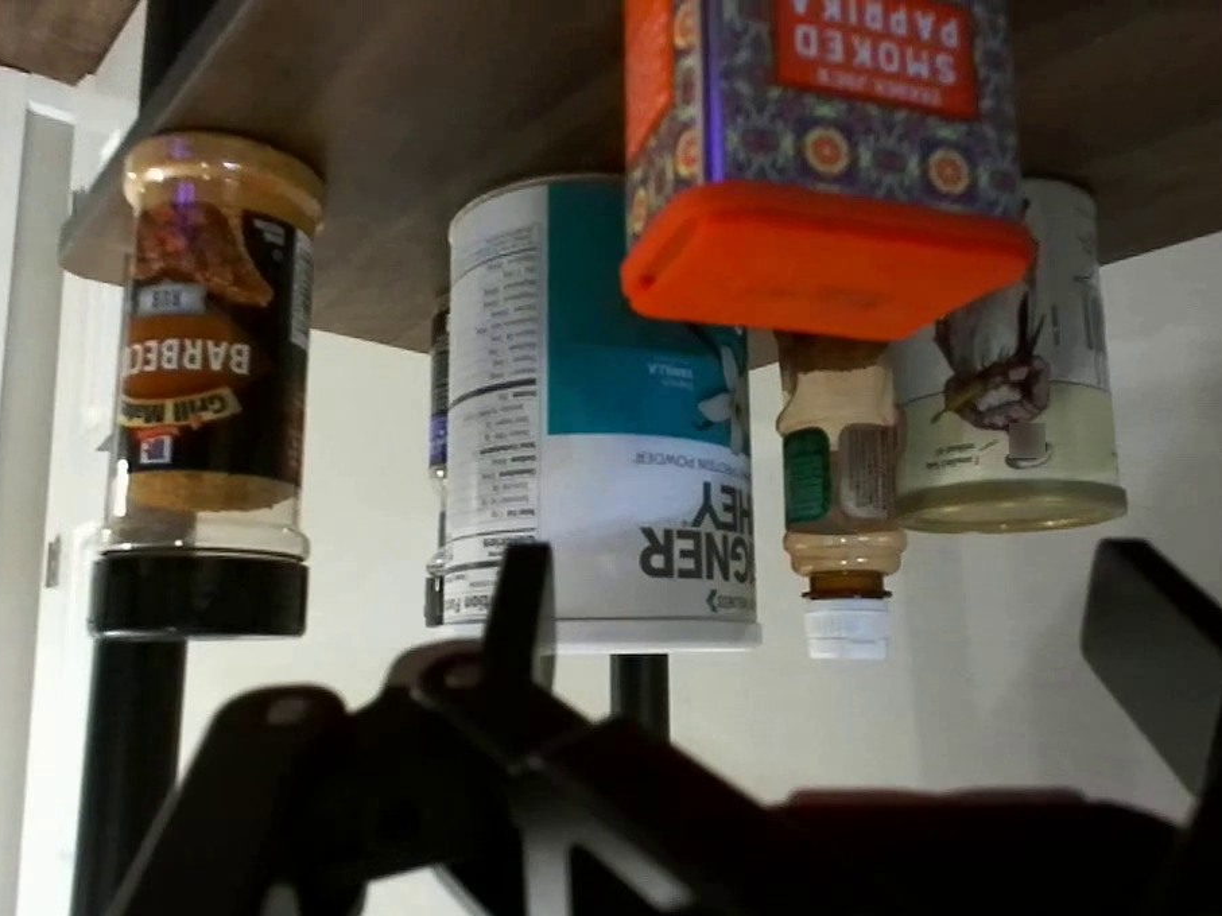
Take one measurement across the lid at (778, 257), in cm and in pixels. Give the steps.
Real span ≈ 6.7 cm
Opposite edges: (635, 242), (1010, 283)
Span in the image = sqrt((1010 - 635)^2 + (283 - 242)^2) = 377 px
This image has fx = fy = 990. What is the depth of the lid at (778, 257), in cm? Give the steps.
Distance from the camera = focal length * real span / span in the image = 990 * 6.7 / 377 = 17.6 cm
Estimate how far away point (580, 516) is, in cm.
27.6
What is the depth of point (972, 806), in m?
0.096
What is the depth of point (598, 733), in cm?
9.6
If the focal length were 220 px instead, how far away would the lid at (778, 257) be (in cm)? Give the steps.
Distance from the camera = focal length * real span / span in the image = 220 * 6.7 / 377 = 3.9 cm
